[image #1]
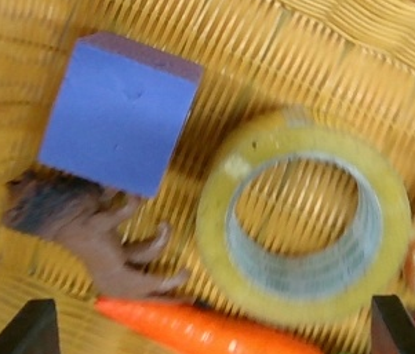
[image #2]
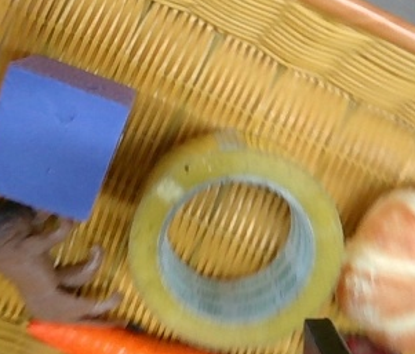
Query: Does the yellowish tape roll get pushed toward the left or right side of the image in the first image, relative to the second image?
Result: right
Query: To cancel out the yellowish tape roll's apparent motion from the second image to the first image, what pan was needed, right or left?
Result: right
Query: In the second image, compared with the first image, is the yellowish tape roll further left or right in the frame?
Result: left
